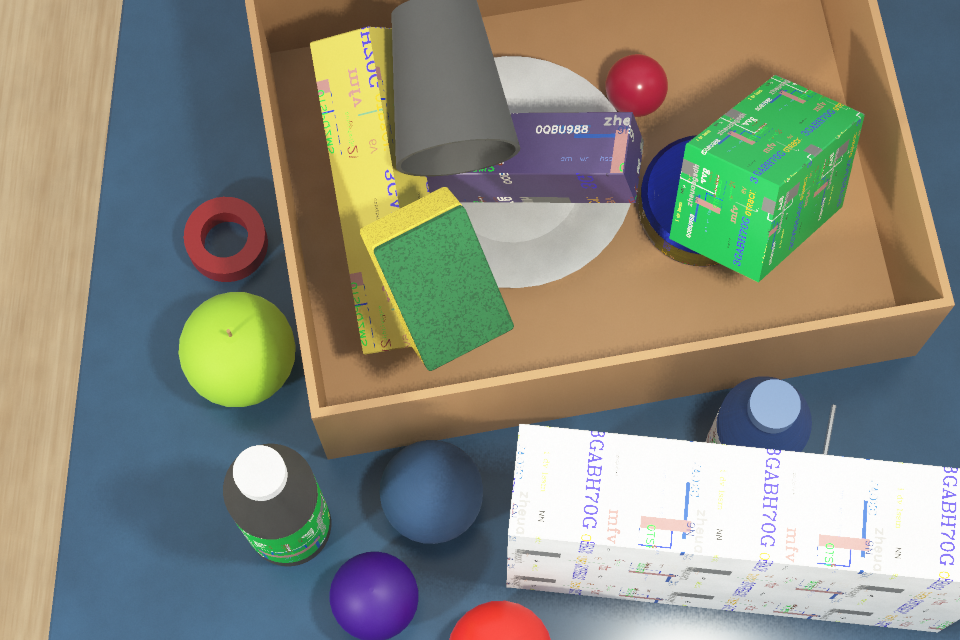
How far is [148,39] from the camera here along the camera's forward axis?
141.0 centimetres

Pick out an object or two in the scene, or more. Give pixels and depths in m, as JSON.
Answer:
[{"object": "ball", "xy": [374, 596], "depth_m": 1.243}, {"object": "cup", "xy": [447, 91], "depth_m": 1.224}]

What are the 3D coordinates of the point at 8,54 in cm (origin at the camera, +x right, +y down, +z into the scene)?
(-52.0, -29.3, 220.2)

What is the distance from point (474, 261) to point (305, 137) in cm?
23.1

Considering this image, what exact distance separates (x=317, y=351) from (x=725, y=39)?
364 mm

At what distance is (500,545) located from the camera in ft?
4.293

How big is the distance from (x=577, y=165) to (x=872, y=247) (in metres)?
0.228

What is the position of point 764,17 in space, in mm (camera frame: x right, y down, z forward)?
(201, -213, 1407)

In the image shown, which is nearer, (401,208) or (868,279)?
(401,208)

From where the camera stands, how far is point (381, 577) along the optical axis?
1248mm

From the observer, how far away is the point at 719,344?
1.220m

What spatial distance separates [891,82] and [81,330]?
1100 millimetres

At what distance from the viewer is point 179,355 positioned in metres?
1.302

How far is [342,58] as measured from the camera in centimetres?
127.4

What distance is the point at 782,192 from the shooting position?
1.204m

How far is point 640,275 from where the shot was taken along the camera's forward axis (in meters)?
1.356

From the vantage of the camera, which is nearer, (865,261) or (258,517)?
(258,517)

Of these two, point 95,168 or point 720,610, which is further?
point 95,168
